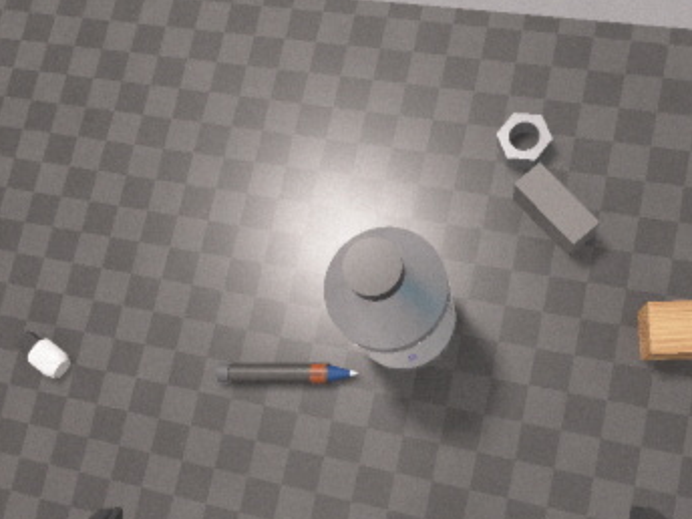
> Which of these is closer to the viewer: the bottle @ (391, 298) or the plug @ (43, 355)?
bottle
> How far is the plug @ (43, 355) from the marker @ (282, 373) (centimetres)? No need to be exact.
18
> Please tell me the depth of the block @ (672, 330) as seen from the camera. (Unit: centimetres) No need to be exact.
43
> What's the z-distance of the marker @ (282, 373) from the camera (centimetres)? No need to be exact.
49
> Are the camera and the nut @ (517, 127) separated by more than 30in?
No.
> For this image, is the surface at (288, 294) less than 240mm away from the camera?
No.
